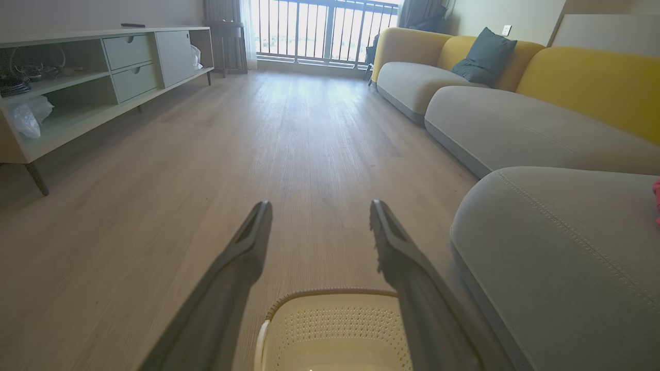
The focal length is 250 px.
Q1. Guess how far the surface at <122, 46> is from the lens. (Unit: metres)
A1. 1.158 m.

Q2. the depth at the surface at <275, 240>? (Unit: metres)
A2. 0.782 m.

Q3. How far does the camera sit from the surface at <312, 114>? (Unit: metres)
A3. 1.860 m.

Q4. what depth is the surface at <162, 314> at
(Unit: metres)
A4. 0.563 m.

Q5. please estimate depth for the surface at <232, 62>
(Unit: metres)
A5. 2.851 m.

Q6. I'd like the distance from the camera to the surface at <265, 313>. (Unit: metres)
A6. 0.585 m.

